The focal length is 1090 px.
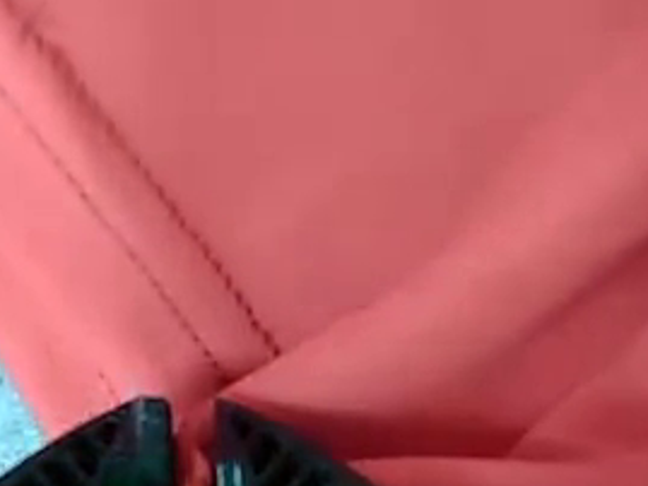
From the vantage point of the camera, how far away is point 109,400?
0.456 feet

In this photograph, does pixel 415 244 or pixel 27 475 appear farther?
pixel 415 244

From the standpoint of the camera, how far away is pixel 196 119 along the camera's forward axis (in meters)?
0.123

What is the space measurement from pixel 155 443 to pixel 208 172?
32 mm

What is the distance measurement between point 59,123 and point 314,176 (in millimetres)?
30

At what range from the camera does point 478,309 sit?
0.130m

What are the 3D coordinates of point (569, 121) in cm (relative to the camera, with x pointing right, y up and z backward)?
(2.7, 1.3, -12.2)

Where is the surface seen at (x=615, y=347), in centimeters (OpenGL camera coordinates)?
(3.5, -1.3, -13.8)

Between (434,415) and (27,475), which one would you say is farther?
(434,415)

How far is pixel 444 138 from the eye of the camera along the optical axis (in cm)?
12.4

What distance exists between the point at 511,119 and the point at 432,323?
0.026 m

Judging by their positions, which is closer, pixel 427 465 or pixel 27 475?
pixel 27 475

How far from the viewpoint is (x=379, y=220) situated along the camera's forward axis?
128mm

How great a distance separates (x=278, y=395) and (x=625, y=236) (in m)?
0.045

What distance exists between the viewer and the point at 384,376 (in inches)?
5.27

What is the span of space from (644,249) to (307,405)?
44 mm

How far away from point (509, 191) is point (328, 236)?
2.1 cm

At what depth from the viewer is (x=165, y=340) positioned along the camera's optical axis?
13.3cm

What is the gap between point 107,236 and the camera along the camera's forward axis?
0.127 m

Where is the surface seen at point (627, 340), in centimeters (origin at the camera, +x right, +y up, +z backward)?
(3.7, -1.2, -13.7)

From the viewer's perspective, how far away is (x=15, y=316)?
133 mm
